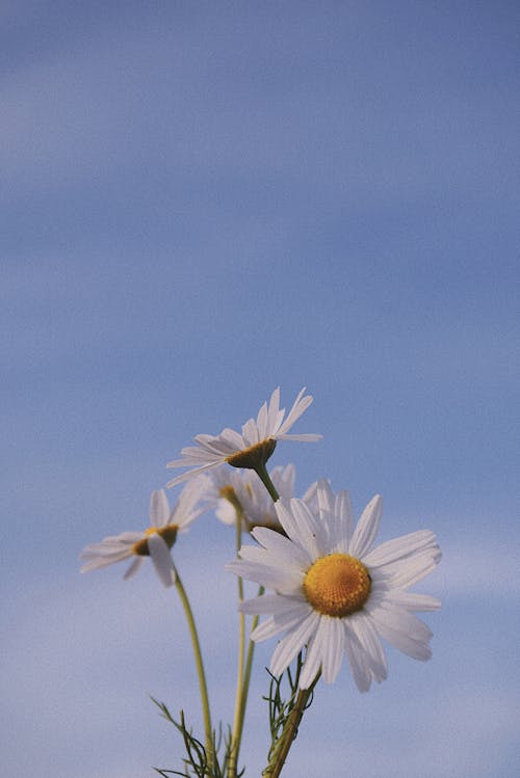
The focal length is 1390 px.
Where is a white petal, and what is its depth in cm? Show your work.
Location: (267, 575)
Edge pixels: (225, 565), (301, 585)
Size in the image = √((301 - 225)² + (585 - 565)²) = 79 px
True size ≈ 1.6 cm
Distance from the camera = focal length × true size / size in the image = 1390 × 1.6 / 79 = 28.2 cm
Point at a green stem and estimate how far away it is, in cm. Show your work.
Location: (200, 670)
Edge pixels: (177, 572), (212, 763)
Size in the image = √((212 - 177)² + (763 - 572)²) = 194 px
True size ≈ 4.3 cm
Distance from the camera = focal length × true size / size in the image = 1390 × 4.3 / 194 = 30.8 cm
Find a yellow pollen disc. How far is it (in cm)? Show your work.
Location: (337, 585)
Edge pixels: (304, 588), (370, 582)
Size in the image = √((370 - 304)² + (588 - 582)²) = 66 px
True size ≈ 1.4 cm
Distance from the camera = focal length × true size / size in the image = 1390 × 1.4 / 66 = 29.5 cm
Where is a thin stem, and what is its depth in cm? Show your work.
Location: (240, 656)
Edge pixels: (234, 777), (240, 505)
Size in the image = √((240 - 234)² + (777 - 505)²) = 272 px
True size ≈ 6.1 cm
Distance from the camera = focal length × true size / size in the image = 1390 × 6.1 / 272 = 31.2 cm
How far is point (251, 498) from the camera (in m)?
0.36
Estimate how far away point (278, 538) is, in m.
0.28
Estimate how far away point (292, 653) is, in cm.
27.6
